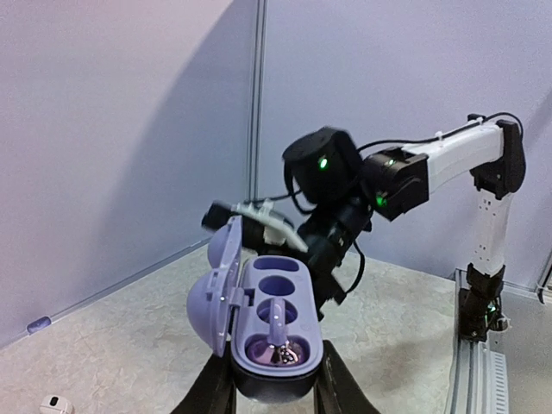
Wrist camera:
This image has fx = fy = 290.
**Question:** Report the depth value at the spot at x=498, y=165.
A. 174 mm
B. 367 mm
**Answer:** B.

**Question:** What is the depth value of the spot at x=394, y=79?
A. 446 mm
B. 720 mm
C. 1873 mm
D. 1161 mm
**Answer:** B.

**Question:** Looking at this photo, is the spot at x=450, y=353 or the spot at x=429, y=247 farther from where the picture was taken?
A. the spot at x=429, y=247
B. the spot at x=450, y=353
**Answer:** A.

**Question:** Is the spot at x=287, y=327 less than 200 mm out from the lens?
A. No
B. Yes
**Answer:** B.

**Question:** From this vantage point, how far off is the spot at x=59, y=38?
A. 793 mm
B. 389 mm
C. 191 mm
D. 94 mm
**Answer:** B.

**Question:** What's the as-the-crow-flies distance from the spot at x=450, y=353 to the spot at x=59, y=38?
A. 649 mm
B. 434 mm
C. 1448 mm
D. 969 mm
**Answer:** D.

